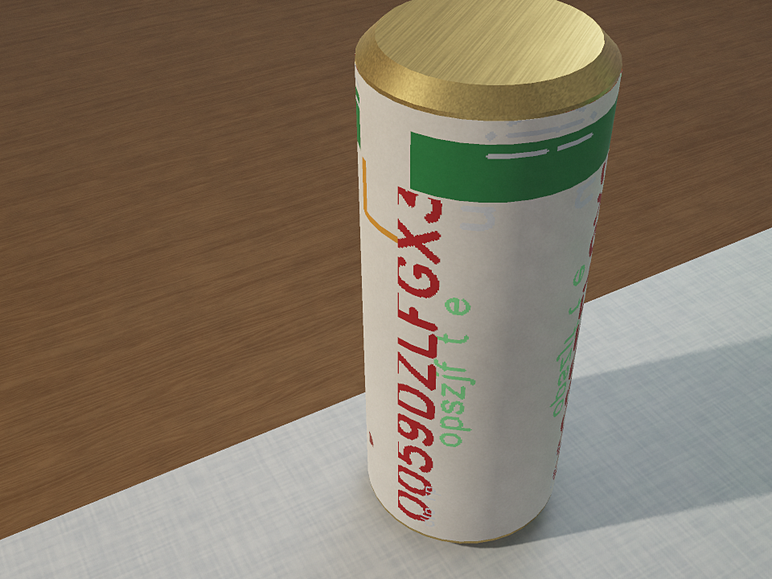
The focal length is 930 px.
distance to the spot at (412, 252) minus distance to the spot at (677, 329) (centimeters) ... -13
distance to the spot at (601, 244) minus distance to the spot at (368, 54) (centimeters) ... 170
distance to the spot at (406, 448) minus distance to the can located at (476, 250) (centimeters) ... 5
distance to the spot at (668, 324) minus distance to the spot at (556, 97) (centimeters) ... 15
